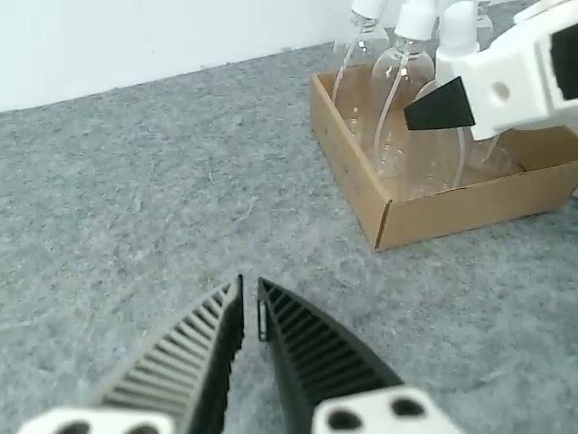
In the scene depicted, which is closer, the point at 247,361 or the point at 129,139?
the point at 247,361

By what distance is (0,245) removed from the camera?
10.61 inches

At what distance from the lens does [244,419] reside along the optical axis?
0.651 ft

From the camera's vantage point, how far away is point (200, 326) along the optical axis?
0.329 ft

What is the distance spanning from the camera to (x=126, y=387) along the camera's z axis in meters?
0.08

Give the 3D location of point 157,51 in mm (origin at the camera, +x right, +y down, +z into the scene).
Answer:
(-133, -172, 415)

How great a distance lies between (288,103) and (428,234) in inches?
7.06

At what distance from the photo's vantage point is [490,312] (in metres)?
0.23

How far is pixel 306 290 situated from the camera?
0.24 m

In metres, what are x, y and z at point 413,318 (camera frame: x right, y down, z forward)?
(0.068, 0.054, 0.225)

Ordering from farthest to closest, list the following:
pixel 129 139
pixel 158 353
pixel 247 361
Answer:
pixel 129 139
pixel 247 361
pixel 158 353

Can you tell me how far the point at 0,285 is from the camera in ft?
0.82

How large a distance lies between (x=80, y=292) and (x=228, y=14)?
314 mm

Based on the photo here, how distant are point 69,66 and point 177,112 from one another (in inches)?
5.23

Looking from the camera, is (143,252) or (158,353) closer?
(158,353)

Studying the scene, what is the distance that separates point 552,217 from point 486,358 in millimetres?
112

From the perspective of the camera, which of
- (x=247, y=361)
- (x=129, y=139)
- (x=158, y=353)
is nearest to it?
(x=158, y=353)

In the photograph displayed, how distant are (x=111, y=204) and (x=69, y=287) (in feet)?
0.21

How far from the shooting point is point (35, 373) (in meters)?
0.22

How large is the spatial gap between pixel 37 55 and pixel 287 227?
0.30 meters

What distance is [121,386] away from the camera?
3.20 inches

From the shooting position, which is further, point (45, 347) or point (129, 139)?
point (129, 139)

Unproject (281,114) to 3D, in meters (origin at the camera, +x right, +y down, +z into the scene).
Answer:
(-0.006, -0.091, 0.349)
